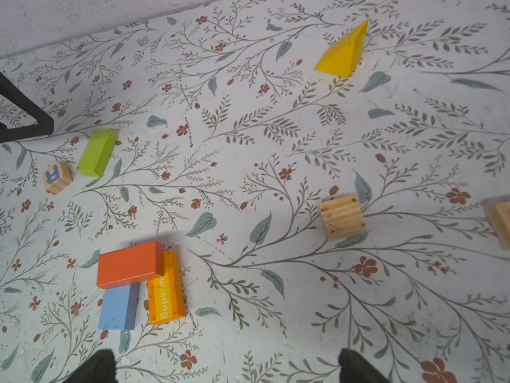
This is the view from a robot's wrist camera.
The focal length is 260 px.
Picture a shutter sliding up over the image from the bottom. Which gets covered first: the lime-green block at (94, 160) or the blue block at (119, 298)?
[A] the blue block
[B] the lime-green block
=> A
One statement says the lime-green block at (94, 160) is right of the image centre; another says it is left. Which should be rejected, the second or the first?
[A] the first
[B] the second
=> A
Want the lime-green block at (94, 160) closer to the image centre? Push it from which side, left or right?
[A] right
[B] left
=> B
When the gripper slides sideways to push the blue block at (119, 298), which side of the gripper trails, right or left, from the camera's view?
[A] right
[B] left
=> A
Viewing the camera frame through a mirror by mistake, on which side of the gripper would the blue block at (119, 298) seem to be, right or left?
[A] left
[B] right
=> B
